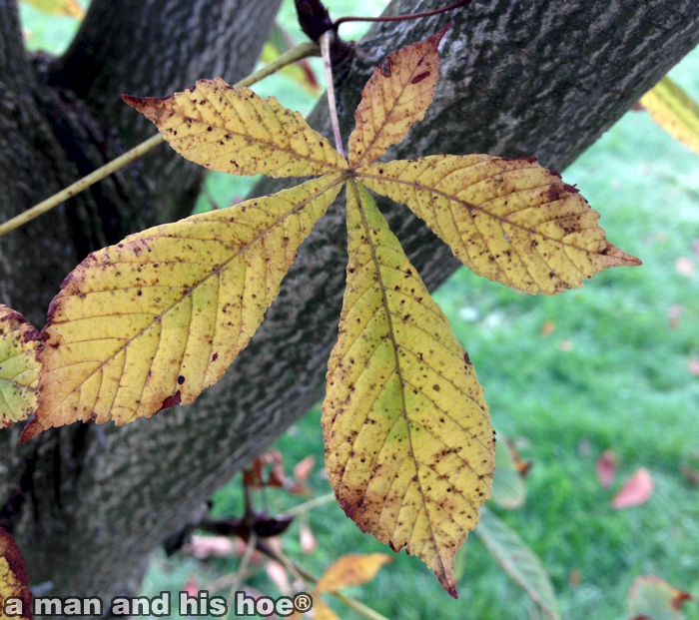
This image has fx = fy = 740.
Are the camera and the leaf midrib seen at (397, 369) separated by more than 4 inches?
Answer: Yes
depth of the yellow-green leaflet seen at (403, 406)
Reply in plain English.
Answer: Close to 9.3 inches.
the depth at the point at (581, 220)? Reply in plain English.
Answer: Approximately 9.0 inches.
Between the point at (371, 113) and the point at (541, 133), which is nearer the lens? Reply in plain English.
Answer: Looks like the point at (371, 113).
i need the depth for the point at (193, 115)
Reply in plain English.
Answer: The camera is 9.2 inches from the point at (193, 115).
